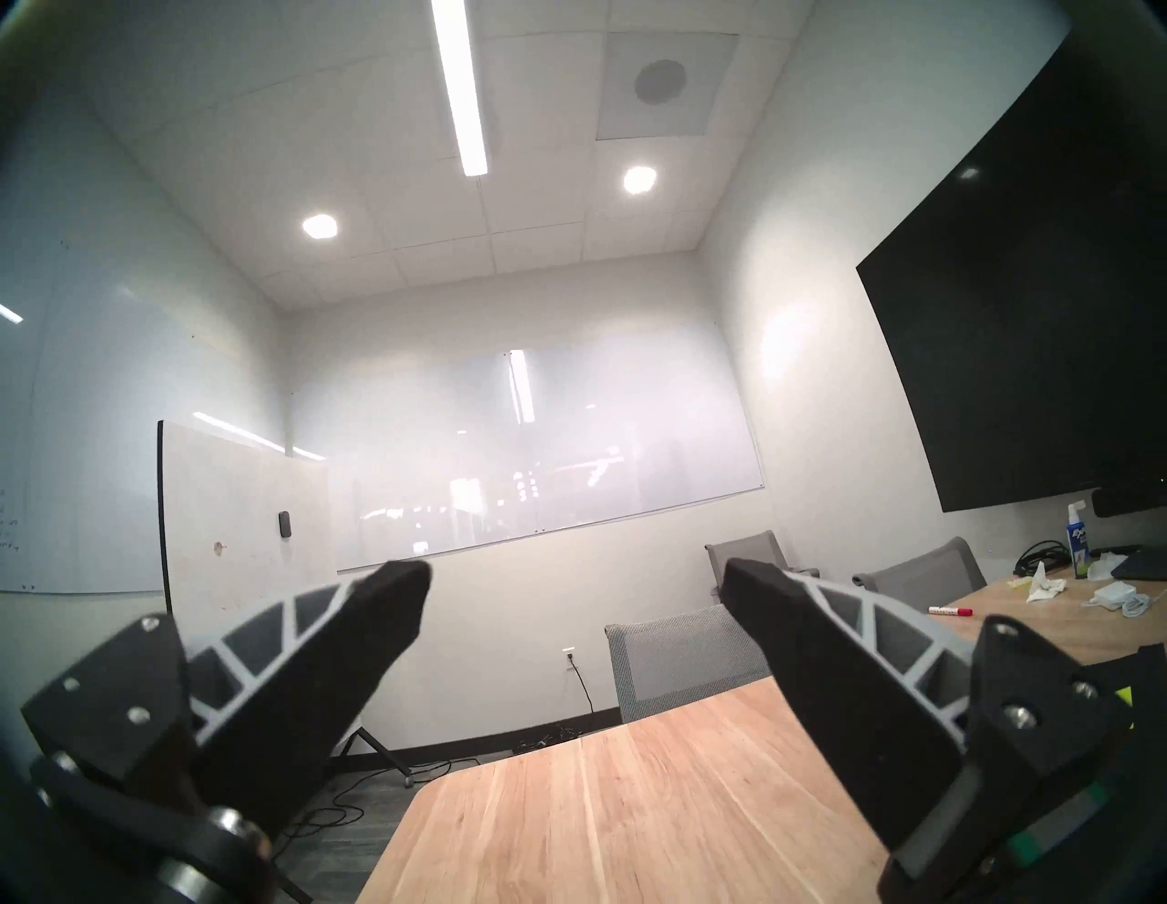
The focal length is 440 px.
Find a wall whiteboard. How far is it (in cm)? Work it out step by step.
Position in the image: (439, 466)
Edge pixels: (509, 353), (541, 532)
Apparent size = √((541 − 509)² + (532 − 353)²) = 182 px
True size ≈ 120.9 cm
Distance = focal length × true size / apparent size = 440 × 120.9 / 182 = 292.3 cm
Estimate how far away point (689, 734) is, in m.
0.770
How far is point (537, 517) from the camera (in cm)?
275.0
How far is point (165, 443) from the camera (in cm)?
135.1
